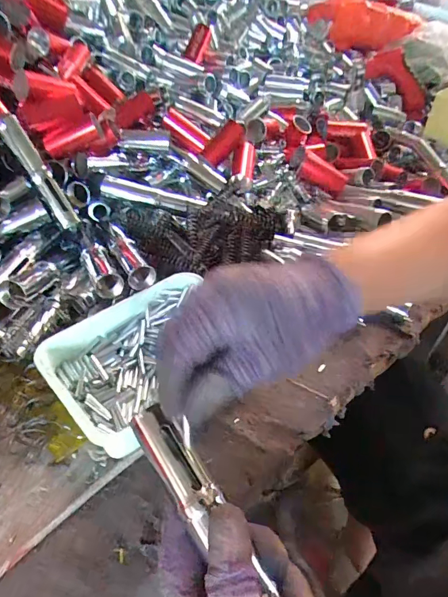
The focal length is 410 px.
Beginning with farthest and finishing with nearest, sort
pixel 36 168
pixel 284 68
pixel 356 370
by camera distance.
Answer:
1. pixel 284 68
2. pixel 36 168
3. pixel 356 370

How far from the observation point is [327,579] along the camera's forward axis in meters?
0.666

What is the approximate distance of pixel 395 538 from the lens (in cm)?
45.0

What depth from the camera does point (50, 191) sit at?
1.471ft

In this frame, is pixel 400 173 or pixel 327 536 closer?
pixel 400 173

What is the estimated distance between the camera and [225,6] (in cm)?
73.6

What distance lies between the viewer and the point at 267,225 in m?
0.510

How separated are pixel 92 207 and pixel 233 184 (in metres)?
0.179

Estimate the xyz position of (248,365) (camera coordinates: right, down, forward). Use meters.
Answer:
(0.013, 0.035, 0.216)

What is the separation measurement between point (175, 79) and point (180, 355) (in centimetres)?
53.3

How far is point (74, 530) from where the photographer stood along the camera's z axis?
11.05 inches

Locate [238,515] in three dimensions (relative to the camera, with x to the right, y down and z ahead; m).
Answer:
(0.008, 0.114, 0.216)

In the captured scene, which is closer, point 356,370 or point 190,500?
point 190,500

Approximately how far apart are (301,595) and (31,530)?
18.4 cm

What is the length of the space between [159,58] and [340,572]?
85.5 cm

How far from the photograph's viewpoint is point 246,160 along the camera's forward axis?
1.876 feet

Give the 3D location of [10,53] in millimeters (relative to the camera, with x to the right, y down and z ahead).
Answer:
(-258, -294, 499)

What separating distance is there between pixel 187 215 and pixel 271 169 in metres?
0.142

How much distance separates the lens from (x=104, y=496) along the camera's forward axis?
297 millimetres

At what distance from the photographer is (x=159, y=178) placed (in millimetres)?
568

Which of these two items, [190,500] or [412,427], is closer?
[190,500]

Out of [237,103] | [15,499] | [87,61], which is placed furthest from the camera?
[237,103]

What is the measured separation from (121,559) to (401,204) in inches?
18.59
